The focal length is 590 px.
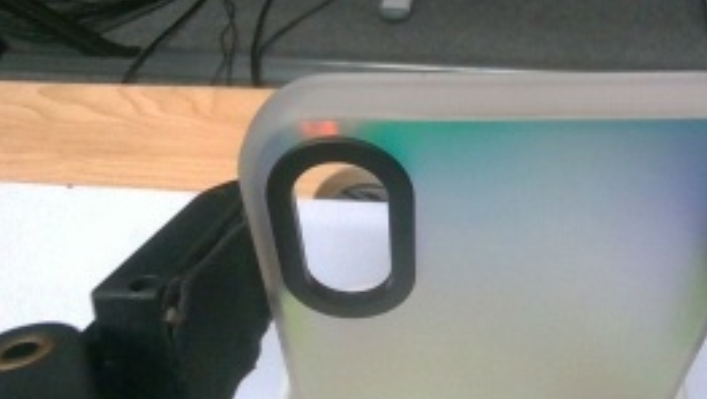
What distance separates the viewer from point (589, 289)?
7.6cm

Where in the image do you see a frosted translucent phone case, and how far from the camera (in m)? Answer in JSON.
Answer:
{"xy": [516, 262], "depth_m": 0.074}

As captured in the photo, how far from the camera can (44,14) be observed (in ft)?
4.48

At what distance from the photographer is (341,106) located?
6.5 cm

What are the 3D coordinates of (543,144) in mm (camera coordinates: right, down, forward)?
(21, -6, 64)

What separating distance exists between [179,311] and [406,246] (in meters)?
0.03

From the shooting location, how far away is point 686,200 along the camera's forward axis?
6.6cm

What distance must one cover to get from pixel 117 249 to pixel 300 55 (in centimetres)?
112.3

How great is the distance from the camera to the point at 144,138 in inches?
14.80

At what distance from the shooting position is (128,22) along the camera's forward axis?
1.54 m

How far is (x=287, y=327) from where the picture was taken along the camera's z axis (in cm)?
8.5

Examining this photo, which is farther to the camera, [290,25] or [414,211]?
[290,25]

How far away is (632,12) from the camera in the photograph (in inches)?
50.11

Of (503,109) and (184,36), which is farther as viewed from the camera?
(184,36)

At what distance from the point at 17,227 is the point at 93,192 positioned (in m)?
0.04

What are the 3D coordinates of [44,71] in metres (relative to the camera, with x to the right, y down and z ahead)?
(-0.714, -0.303, 1.476)

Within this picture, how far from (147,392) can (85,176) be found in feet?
1.06

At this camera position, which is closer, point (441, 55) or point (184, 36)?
point (441, 55)
